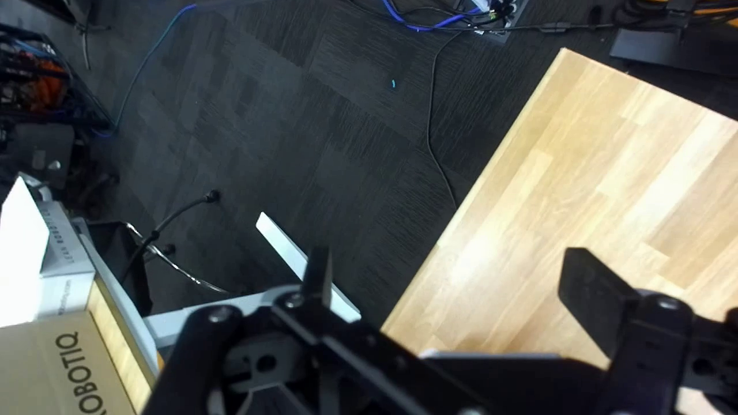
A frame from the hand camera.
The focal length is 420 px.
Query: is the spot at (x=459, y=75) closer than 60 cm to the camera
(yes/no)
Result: No.
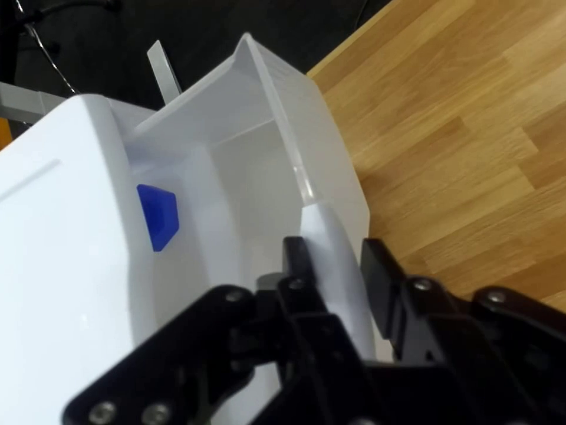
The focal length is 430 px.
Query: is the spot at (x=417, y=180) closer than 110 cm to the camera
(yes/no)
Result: Yes.
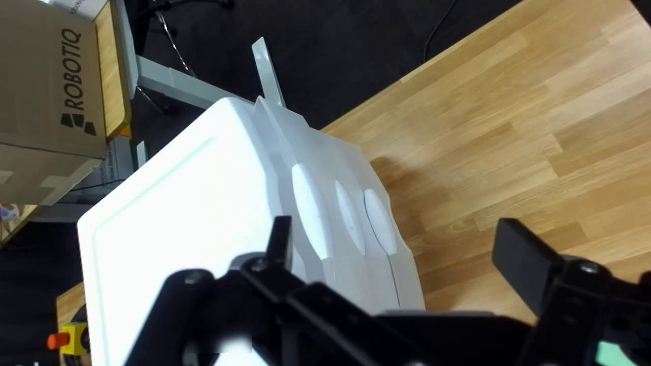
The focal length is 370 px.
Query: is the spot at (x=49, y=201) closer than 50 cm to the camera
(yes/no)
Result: No.
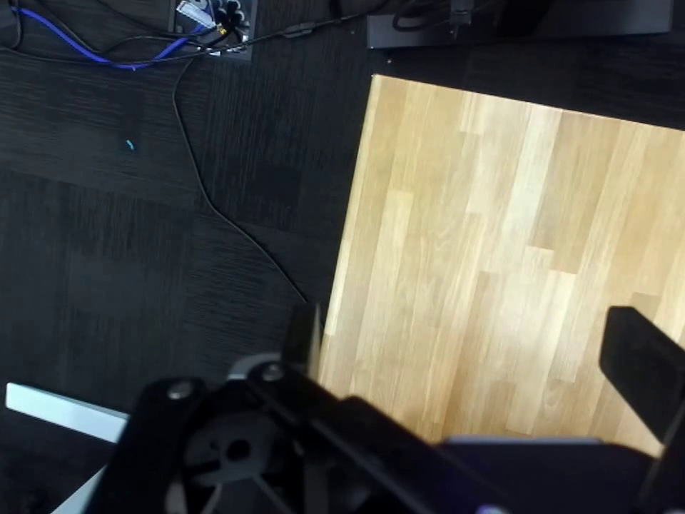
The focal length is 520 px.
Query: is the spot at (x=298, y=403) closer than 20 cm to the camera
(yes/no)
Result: Yes.
